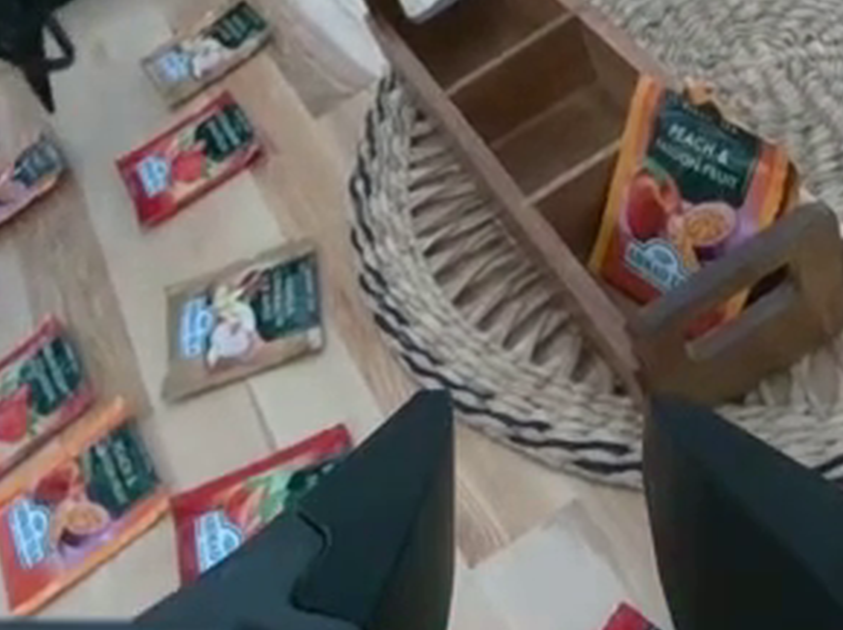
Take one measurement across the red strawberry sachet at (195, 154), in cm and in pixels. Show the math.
Actual size ≈ 7.5 cm
Edge pixels: (131, 197), (247, 120)
Size in pixels = √((247 - 131)² + (197 - 120)²) = 139 px
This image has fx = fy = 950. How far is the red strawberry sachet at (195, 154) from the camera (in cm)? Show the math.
Distance = focal length × actual size / size in pixels = 950 × 7.5 / 139 = 51.3 cm
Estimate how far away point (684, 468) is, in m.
0.089
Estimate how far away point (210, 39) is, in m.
0.579
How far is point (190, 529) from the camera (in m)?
0.363
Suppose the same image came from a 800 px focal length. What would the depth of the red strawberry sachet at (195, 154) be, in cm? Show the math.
Distance = focal length × actual size / size in pixels = 800 × 7.5 / 139 = 43.2 cm
